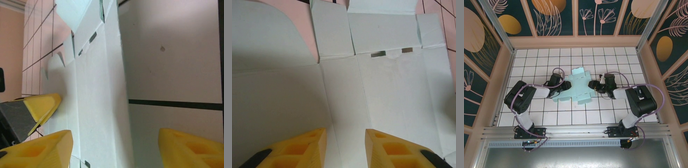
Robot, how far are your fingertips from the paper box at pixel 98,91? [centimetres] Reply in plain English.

The distance separating the paper box at pixel 98,91 from the fingertips is 8.0 centimeters.

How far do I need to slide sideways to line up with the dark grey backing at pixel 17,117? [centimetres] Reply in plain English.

Seen from the wrist camera, the dark grey backing at pixel 17,117 is offset from the fingertips by 13.5 centimeters left.

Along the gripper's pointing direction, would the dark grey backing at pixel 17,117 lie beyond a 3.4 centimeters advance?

yep

